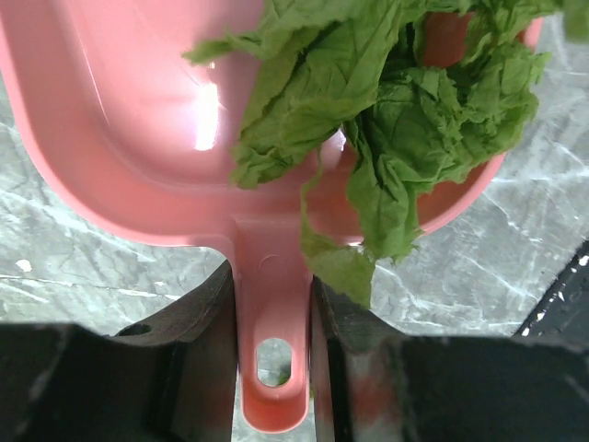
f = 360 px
> What's the spatial distance between the pink dustpan located at [121, 121] and the grey marble table located at [515, 250], in cm? Number only.
17.8
> Distance of the pink dustpan located at [121, 121] from the lens, in cm? Number only.
12.5
> Is the grey marble table located at [515, 250] out past 30 centimeters from the camera?
No
> Okay, the point at [40, 116] versus the point at [233, 167]: which one's closer to the camera?
point at [40, 116]
> What's the depth to the point at [51, 303], in cm? Number only.
17.8
